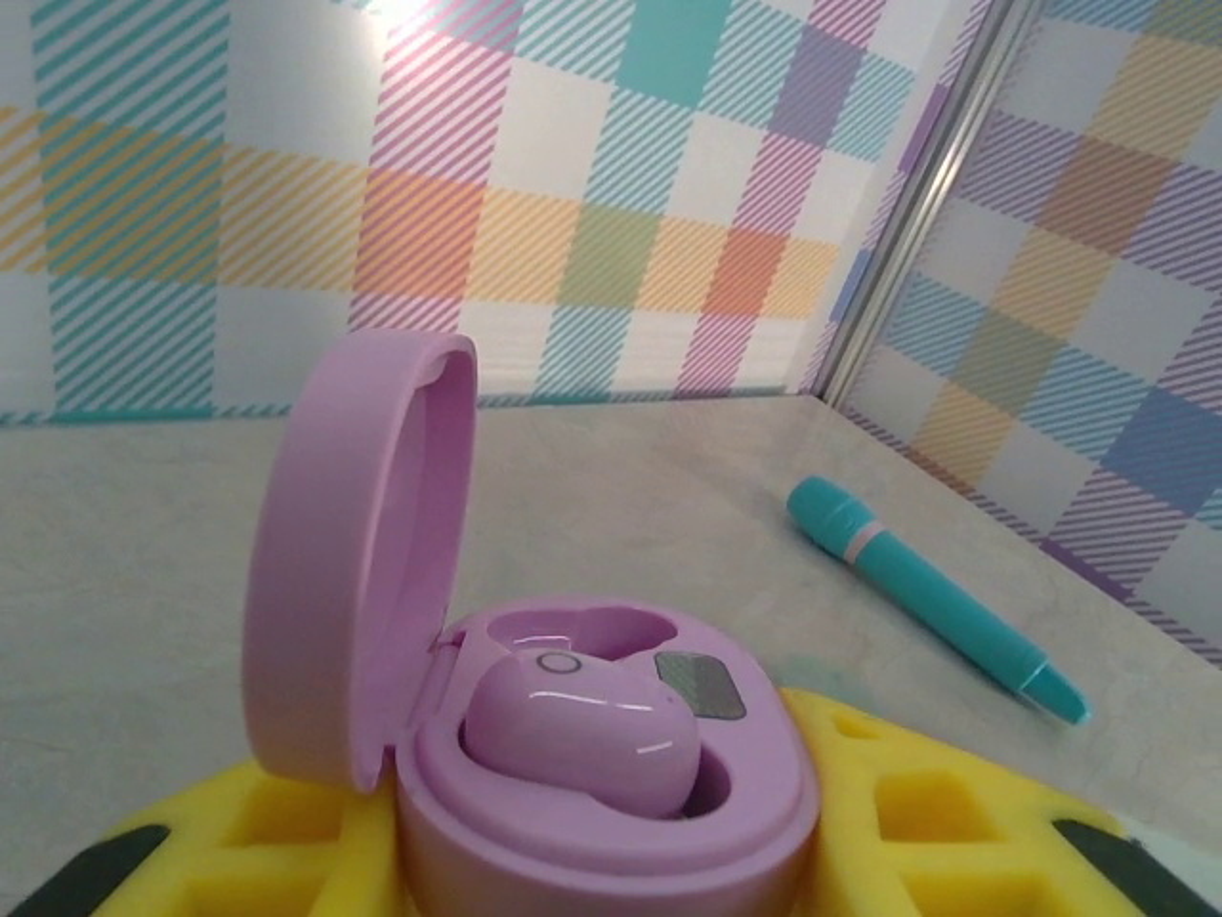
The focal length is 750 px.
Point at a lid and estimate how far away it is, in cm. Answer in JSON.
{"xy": [354, 562], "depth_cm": 4.9}
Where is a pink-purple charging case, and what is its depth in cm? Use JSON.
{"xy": [548, 841], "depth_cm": 5.4}
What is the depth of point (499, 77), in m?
0.506
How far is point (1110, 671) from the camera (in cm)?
54.4
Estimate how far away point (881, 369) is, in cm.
89.4
